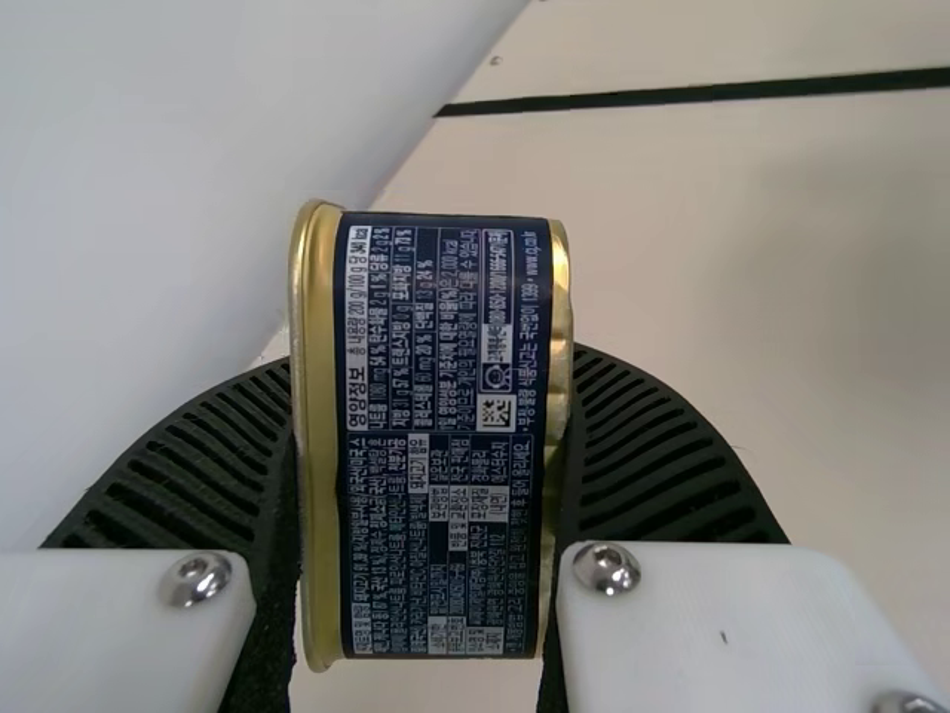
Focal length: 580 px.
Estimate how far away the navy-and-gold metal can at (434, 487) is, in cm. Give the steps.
Real size ≈ 8.1 cm
Edge pixels: (428, 216), (439, 657)
Size in the image = √((439 − 428)² + (657 − 216)²) = 441 px
Distance = focal length × real size / size in the image = 580 × 8.1 / 441 = 10.7 cm
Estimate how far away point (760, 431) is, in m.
0.302
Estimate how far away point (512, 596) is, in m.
0.106
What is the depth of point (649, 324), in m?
0.364
